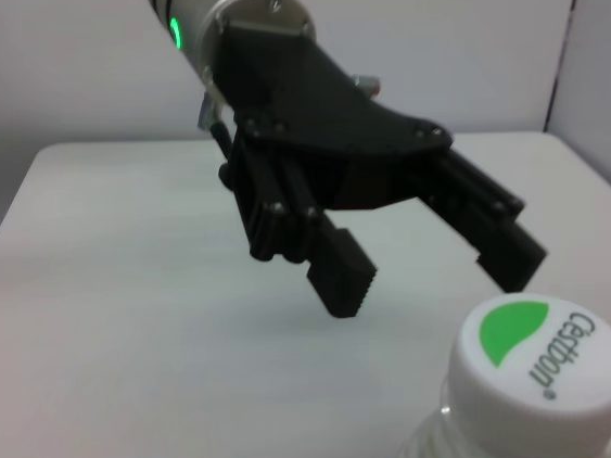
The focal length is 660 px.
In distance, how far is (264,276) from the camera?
0.538 m

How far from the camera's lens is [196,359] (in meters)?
0.452

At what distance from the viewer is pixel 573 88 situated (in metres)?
0.766

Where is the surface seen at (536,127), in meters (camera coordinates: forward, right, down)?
(0.825, 0.288, -0.127)

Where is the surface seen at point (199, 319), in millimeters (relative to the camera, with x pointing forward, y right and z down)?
(488, -79, 67)

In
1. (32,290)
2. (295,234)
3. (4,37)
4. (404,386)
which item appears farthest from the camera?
(4,37)

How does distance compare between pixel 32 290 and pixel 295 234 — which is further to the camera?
pixel 32 290

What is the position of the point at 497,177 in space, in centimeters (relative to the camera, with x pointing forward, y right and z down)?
(70.6, 20.6, -5.5)

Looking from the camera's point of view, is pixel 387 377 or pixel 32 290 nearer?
pixel 387 377

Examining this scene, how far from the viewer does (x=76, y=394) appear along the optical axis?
1.385ft

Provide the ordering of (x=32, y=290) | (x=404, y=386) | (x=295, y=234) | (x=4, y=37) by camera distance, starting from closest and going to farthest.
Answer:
(x=295, y=234) → (x=404, y=386) → (x=32, y=290) → (x=4, y=37)

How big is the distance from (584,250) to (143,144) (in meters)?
0.471

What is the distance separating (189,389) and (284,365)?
66 millimetres

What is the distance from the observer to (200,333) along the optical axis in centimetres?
47.5

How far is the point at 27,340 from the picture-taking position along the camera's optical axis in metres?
0.464

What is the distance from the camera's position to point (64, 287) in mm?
517

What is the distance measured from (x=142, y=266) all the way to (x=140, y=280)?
2.1cm

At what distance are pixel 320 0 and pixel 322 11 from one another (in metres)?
0.011

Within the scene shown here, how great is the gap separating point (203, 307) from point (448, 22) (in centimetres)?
44.2

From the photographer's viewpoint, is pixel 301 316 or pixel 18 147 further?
pixel 18 147

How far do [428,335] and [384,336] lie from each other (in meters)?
0.032

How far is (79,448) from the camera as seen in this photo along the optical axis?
38.6 centimetres

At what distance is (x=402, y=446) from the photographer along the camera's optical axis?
395mm
